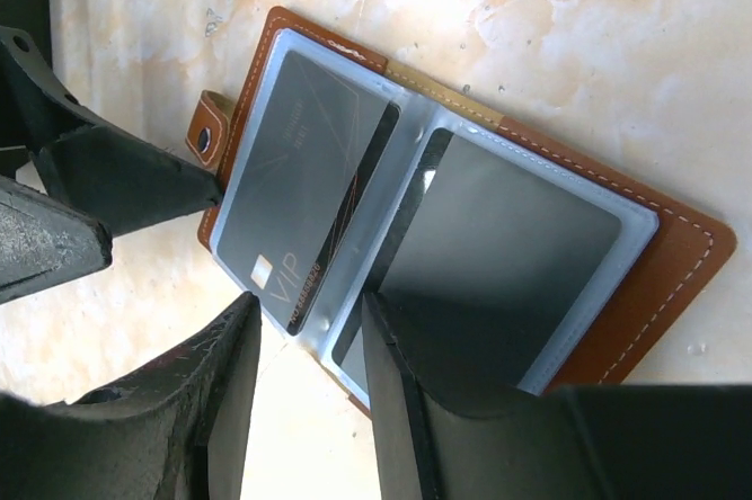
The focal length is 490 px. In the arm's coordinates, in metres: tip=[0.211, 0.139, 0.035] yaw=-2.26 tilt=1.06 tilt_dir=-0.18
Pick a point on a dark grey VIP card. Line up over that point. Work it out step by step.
Dark grey VIP card: pixel (327, 122)
Going straight down, the gripper lands at: (341, 295)
Error right in the image ~ -0.004 m
Error up in the image ~ 0.056 m
Image right, in the arm's axes = (cos(yaw), sin(yaw)) = (cos(-2.26), sin(-2.26)) = (-0.636, -0.772)
Image up, in the arm's axes = (-sin(yaw), cos(yaw)) = (0.772, -0.636)
Move = error right * image right + error up * image up = -0.004 * (-0.636, -0.772) + 0.056 * (0.772, -0.636) = (0.046, -0.033) m
Target = tip + move = (0.211, 0.139) + (0.046, -0.033) = (0.257, 0.106) m
Distance to move = sqrt(0.046**2 + (-0.033)**2) = 0.057 m
Lined up already (within 0.02 m)? 0.057 >= 0.02, so no
